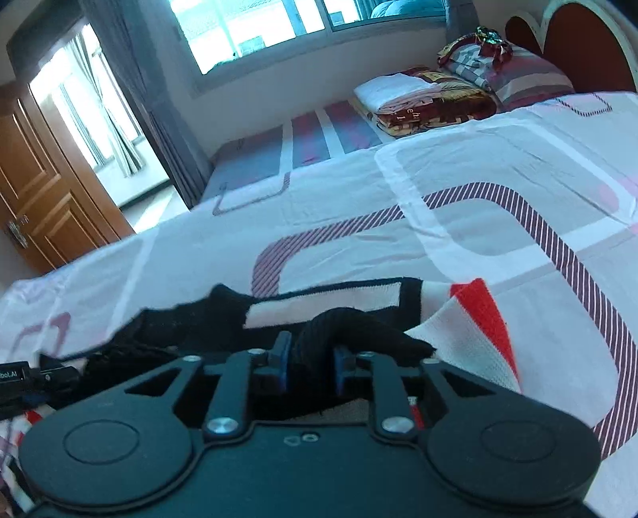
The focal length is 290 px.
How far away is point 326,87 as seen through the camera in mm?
1495

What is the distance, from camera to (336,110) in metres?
1.474

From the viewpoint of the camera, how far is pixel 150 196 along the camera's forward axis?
10.437 feet

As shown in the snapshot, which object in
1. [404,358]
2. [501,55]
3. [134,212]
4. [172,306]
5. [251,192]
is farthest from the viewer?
[134,212]

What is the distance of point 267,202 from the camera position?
0.352 meters

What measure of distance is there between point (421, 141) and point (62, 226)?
2.173 metres

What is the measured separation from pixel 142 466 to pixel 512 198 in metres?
0.305

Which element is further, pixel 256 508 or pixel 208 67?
pixel 208 67

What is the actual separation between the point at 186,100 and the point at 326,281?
178.7 cm

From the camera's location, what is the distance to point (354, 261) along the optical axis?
0.775ft

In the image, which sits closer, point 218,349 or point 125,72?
point 218,349

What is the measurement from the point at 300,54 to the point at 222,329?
1.717m

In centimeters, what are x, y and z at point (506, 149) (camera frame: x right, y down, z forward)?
(23.3, -14.6, 27.8)

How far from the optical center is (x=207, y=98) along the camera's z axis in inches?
58.23

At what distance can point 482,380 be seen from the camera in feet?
0.237

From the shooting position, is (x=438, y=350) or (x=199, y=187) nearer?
(x=438, y=350)

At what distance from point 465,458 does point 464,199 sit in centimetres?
25.4

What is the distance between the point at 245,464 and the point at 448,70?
5.665 ft

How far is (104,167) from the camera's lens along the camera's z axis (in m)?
2.982

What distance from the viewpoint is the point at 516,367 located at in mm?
135

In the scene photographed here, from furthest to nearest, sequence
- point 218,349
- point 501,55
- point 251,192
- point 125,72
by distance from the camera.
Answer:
point 125,72 → point 501,55 → point 251,192 → point 218,349

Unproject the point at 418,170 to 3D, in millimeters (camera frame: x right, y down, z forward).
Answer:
(118, -111, 300)

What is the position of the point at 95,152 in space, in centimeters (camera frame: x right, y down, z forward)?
(-277.3, -151.5, 284.3)
